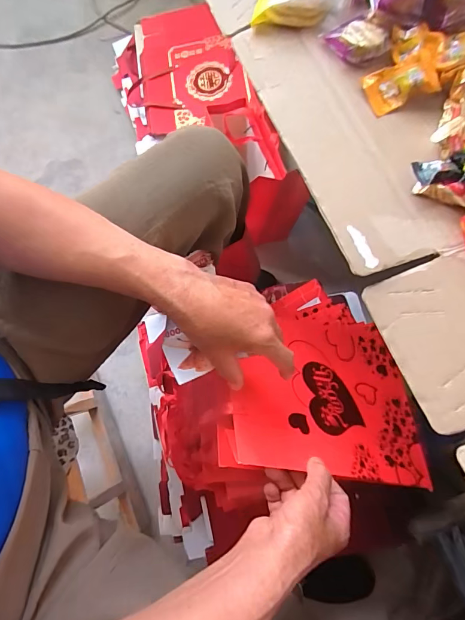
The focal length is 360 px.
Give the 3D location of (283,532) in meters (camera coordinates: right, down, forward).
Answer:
(0.037, 0.182, 0.316)

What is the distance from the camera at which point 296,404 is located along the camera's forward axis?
436mm

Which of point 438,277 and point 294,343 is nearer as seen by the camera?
point 438,277

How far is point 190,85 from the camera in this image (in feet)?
2.84

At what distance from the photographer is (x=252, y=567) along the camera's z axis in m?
0.30

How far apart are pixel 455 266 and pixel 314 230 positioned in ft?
1.79

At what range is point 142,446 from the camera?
0.71m

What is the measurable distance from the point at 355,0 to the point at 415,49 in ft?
0.37

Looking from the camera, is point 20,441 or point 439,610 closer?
point 20,441

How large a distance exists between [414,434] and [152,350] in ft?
1.27

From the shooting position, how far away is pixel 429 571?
703mm

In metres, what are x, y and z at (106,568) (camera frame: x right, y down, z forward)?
(-0.116, 0.234, 0.322)

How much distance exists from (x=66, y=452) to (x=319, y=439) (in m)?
0.29

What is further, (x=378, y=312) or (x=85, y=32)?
(x=85, y=32)

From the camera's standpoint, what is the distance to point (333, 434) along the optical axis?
44.2 centimetres

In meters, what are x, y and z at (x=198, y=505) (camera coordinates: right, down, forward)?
(-0.057, 0.297, 0.562)

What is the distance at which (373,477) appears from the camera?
43.0 centimetres

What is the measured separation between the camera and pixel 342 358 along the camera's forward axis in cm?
51.5

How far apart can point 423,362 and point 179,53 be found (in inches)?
36.39

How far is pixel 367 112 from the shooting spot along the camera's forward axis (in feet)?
1.30

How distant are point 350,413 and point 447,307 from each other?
183 millimetres

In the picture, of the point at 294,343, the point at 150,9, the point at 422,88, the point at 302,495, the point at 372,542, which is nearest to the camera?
the point at 302,495

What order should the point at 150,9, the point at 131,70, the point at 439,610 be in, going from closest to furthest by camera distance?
the point at 439,610 < the point at 131,70 < the point at 150,9
